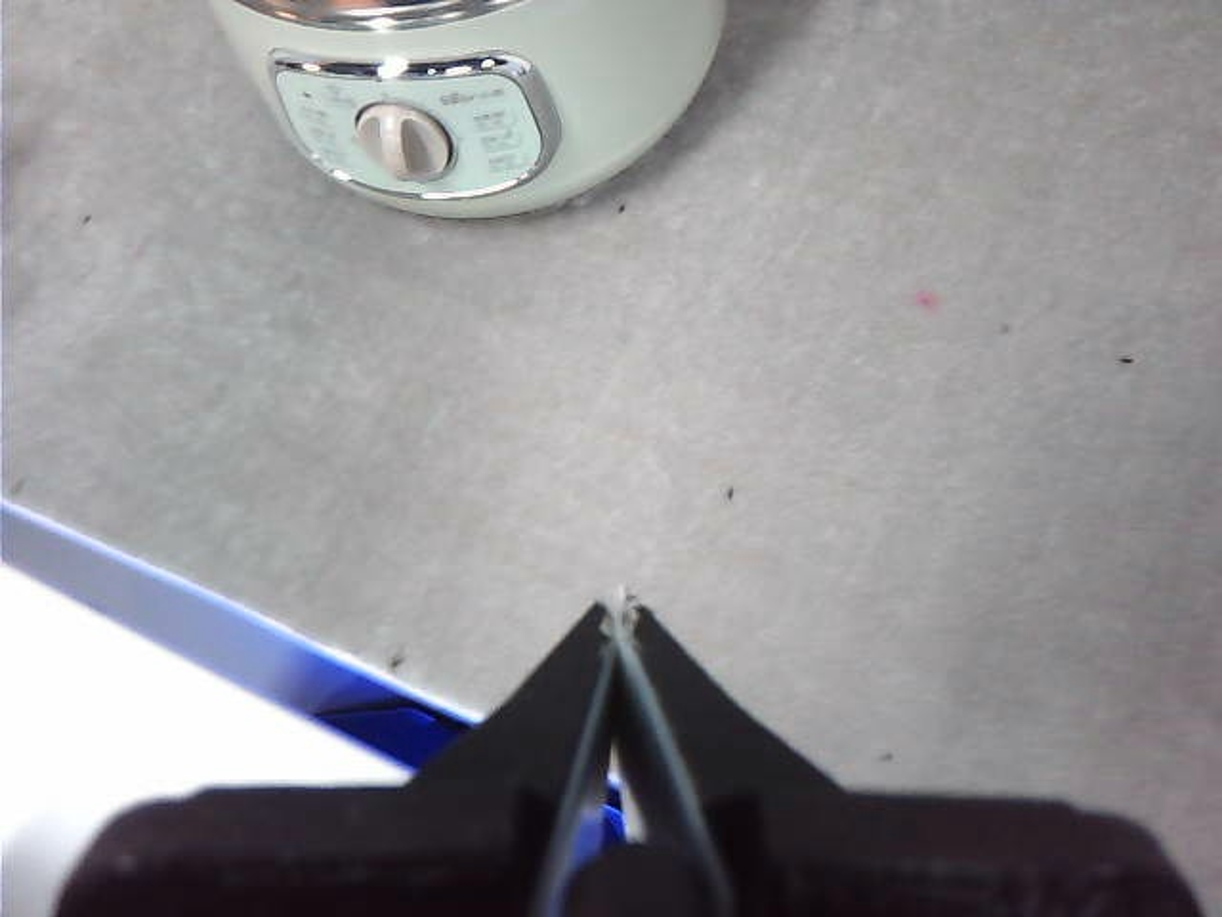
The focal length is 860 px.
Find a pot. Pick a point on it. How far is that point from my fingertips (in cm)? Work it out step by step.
Where the fingertips would meet: pixel (625, 622), depth ≈ 13.4 cm
Pot: pixel (573, 77), depth ≈ 35.8 cm
Forward = object depth - fingertip depth = 35.8 - 13.4 = 22.4 cm
Right of the fingertips ≈ -2.2 cm
Down from the fingertips ≈ -18.3 cm
Distance = √(forward² + right² + down²) = √(22.4² + (-2.2)² + (-18.3)²) = 29.0 cm
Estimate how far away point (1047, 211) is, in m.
0.41
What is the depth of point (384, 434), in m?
0.41
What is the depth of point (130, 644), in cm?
38.6
